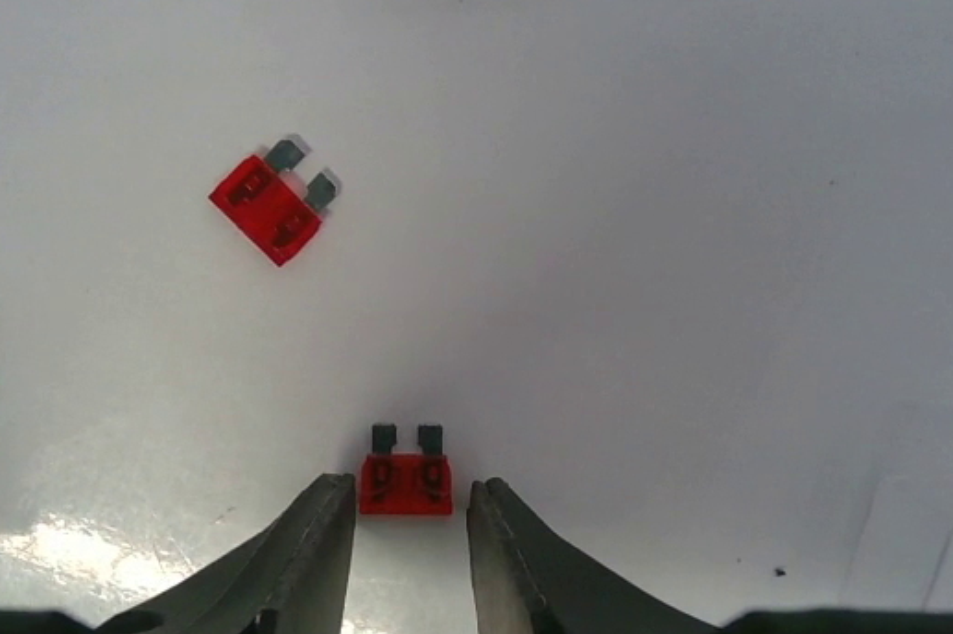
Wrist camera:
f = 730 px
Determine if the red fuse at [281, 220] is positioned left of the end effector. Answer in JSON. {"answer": true}
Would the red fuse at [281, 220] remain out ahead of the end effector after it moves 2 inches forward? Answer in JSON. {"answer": false}
